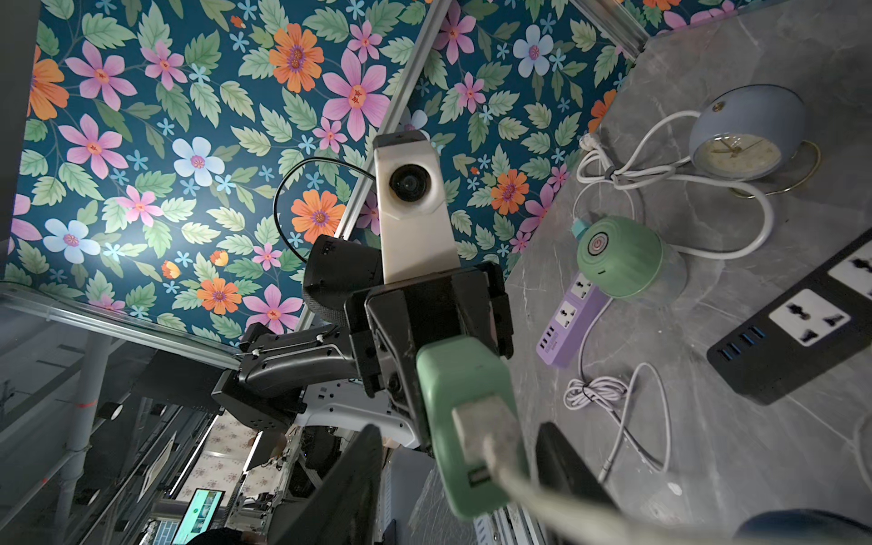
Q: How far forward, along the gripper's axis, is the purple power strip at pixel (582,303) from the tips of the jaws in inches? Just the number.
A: 13.0
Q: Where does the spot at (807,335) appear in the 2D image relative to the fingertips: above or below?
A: above
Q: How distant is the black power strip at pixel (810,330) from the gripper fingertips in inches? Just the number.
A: 12.7
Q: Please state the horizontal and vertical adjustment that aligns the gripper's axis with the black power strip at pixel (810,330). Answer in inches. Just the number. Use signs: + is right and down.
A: 11.3, 2.5
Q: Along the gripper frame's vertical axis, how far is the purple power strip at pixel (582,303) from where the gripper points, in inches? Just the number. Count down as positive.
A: 6.6
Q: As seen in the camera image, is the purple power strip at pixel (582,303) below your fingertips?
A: no
